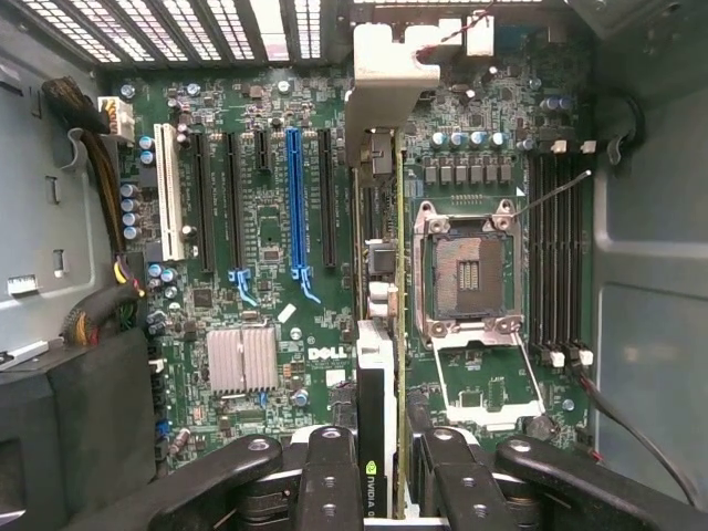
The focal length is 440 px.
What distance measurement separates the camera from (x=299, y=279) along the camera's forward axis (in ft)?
0.97

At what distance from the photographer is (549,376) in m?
0.32

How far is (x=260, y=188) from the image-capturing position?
29.1 cm

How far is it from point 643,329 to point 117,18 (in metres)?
0.34

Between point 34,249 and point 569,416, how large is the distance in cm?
35.5

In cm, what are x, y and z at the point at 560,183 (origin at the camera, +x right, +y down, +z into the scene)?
(14.4, -6.1, 30.1)

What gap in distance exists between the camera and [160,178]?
0.904ft

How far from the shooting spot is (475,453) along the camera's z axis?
10.5 centimetres

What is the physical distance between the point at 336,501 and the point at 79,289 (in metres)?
0.23

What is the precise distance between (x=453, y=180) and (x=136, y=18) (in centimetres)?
20.5

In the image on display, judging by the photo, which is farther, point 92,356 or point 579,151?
point 579,151

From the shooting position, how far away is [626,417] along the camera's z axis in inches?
11.18

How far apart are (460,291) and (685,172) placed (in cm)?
14.4

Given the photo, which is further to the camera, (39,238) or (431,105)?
(431,105)

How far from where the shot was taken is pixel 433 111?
0.29m

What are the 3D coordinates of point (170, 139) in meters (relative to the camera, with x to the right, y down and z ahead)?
(-0.115, -0.083, 0.274)

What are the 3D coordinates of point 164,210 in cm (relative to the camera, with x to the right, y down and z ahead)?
(-12.0, -3.8, 27.7)

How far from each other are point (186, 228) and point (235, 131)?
0.07 meters

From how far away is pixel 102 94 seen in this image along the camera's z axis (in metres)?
0.28

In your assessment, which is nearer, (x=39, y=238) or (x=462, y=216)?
(x=39, y=238)

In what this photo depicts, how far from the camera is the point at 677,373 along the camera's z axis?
24.1cm
